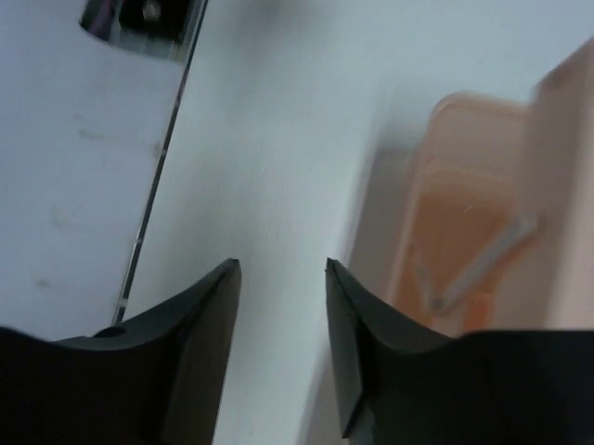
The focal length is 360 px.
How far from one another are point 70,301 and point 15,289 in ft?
0.197

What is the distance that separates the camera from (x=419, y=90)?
37.3 cm

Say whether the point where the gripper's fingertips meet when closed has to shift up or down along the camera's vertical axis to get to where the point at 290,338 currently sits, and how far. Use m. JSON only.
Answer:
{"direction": "down", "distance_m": 0.095}

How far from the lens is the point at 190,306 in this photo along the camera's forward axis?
0.094 meters

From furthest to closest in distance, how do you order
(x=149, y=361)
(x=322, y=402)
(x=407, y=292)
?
(x=322, y=402) → (x=407, y=292) → (x=149, y=361)

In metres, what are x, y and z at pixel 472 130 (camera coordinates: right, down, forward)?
(0.149, -0.083, 0.306)

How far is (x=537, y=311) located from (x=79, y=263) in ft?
1.294

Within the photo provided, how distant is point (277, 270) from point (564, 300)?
253 mm

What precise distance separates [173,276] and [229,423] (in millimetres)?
159

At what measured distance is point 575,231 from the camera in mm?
143

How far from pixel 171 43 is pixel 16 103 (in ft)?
0.582

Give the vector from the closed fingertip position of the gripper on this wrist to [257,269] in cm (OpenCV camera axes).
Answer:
(-3.4, 2.5, 22.0)

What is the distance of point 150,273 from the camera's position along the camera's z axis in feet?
1.220

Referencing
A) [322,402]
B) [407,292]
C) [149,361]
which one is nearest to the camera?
[149,361]

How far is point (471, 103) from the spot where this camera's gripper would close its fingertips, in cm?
21.0

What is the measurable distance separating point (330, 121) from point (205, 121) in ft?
0.427

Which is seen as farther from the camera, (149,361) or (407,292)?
(407,292)

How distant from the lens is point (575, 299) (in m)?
0.159

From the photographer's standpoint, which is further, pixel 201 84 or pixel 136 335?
pixel 201 84

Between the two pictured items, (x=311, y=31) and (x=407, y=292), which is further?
(x=311, y=31)

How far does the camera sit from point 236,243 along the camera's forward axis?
37.1 centimetres

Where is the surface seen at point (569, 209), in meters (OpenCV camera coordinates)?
(0.105, -0.007, 0.139)

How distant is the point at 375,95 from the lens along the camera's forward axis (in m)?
0.374

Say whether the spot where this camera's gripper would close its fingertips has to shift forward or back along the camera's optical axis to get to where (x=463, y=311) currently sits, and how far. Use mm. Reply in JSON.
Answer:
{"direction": "forward", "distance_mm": 55}

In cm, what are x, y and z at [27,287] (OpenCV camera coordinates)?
(-28.0, 6.2, 37.3)

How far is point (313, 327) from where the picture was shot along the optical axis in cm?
36.5

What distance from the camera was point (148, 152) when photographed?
37.6 cm
